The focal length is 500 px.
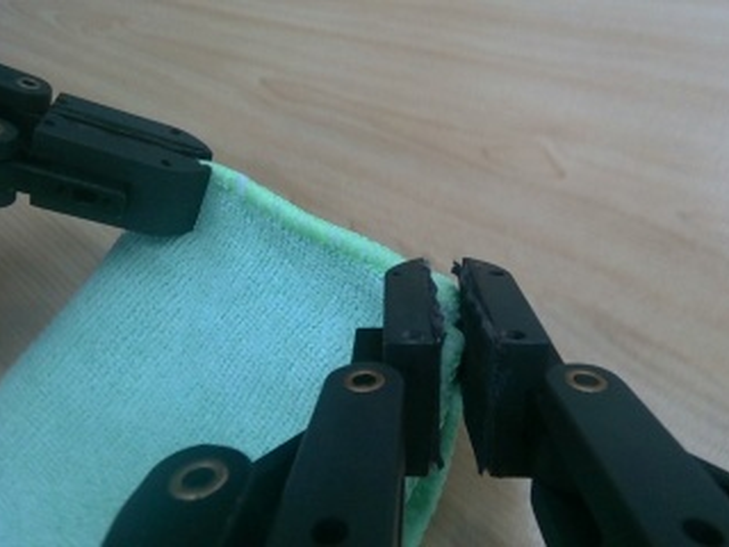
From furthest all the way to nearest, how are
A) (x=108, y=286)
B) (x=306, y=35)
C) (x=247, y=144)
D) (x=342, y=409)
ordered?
(x=306, y=35), (x=247, y=144), (x=108, y=286), (x=342, y=409)

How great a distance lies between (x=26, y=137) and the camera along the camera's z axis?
0.444ft

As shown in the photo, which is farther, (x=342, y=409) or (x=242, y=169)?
(x=242, y=169)

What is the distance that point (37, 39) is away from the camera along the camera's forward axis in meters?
0.343

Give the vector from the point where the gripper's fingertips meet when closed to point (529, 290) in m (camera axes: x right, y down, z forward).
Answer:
(0.031, -0.004, 0.030)

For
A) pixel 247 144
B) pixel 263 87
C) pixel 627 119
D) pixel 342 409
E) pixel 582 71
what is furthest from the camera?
pixel 263 87

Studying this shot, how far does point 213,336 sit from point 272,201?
0.120 feet

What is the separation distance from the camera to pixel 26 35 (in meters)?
0.352

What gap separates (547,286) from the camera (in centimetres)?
14.1

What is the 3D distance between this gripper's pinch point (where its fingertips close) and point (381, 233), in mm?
62

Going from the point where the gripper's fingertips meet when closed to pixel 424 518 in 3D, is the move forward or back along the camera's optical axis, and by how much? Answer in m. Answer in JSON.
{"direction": "back", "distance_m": 0.018}

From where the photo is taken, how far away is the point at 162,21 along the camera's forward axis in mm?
315

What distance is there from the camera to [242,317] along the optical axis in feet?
0.392

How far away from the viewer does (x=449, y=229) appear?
0.162 m

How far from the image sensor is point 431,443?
0.078 m

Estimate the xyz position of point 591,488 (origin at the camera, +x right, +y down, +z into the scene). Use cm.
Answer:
(2.6, 2.4, 5.4)

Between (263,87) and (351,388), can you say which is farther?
(263,87)

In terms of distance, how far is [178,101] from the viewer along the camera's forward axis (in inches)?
9.96

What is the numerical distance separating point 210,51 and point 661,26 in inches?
8.82

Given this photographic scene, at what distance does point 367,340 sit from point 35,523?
0.263 feet

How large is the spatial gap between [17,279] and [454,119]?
0.597 ft

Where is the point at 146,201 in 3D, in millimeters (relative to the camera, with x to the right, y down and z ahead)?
(-57, -19, 135)

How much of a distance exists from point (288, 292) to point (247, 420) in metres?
0.030

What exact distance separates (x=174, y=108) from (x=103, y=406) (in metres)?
0.178

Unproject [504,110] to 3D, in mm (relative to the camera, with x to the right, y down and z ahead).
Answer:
(55, -64, 190)

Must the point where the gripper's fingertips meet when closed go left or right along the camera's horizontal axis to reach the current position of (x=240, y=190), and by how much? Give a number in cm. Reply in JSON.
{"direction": "left", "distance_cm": 4.9}
